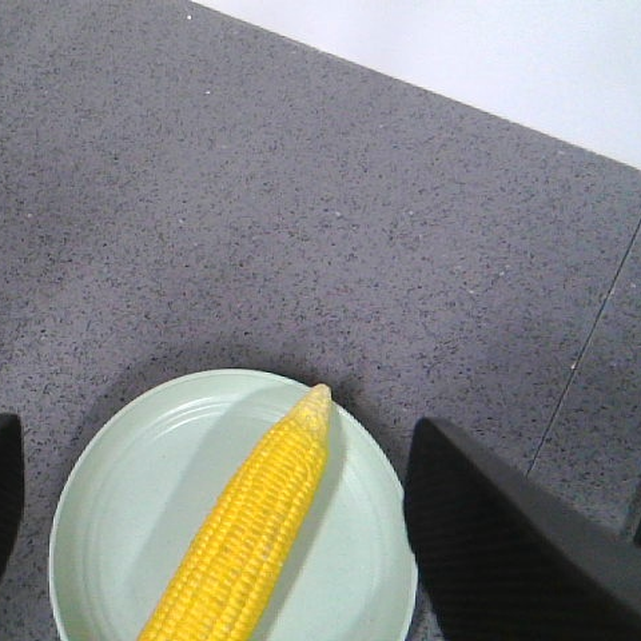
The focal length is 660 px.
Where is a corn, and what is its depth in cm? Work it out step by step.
Pixel: (215, 597)
Edge pixels: (216, 503), (291, 545)
Apparent size = sqrt((291 - 216)^2 + (545 - 503)^2) = 86 px
Physical size ≈ 4.3 cm
Depth = focal length * physical size / apparent size = 660 * 4.3 / 86 = 33.0 cm
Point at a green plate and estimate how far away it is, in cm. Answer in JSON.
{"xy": [144, 484], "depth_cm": 39.0}
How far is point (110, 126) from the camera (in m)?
0.534
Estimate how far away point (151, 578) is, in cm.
36.7
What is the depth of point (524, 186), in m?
0.476
